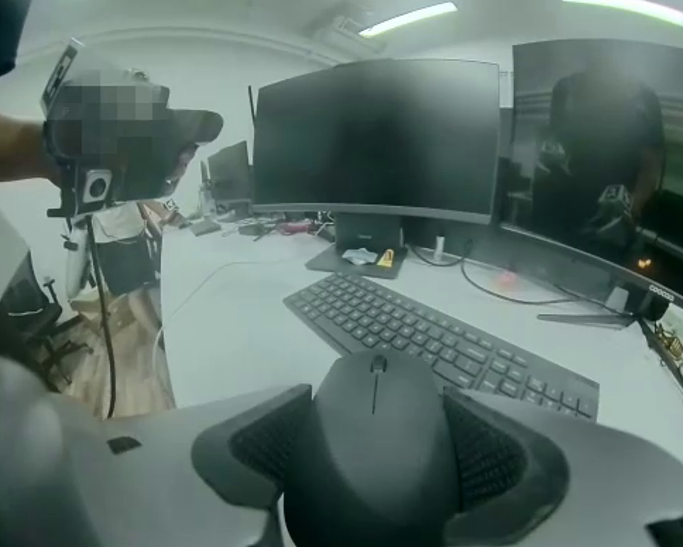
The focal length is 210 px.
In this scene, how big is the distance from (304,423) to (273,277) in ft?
1.326

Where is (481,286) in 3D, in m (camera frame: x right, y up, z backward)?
(0.273, -0.025, -0.360)

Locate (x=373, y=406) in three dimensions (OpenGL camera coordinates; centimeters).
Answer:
(1.2, -5.7, -8.0)

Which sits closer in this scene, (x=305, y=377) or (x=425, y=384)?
(x=425, y=384)

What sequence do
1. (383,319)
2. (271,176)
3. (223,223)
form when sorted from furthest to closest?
(223,223)
(271,176)
(383,319)

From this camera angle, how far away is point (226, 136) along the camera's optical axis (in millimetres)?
2240

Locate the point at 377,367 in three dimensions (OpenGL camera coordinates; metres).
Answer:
(0.017, -0.048, -0.101)

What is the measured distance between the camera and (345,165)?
1.354 feet

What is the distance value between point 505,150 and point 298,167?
423mm

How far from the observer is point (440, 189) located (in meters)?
0.351

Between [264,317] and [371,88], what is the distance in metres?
0.470

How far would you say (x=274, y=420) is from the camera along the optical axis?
67 mm

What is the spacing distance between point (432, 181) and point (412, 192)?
4.3cm

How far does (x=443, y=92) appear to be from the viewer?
0.299 metres

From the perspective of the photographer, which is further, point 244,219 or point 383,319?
point 244,219

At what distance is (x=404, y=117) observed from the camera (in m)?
0.342

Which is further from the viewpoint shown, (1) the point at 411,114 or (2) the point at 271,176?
(2) the point at 271,176

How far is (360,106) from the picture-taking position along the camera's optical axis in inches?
14.45

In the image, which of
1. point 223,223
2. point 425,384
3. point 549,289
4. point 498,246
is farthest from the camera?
point 223,223

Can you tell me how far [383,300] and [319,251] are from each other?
33.5 cm

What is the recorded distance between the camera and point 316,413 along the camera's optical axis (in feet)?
0.273

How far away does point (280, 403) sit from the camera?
0.074 m

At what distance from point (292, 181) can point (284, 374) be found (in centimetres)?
40.5
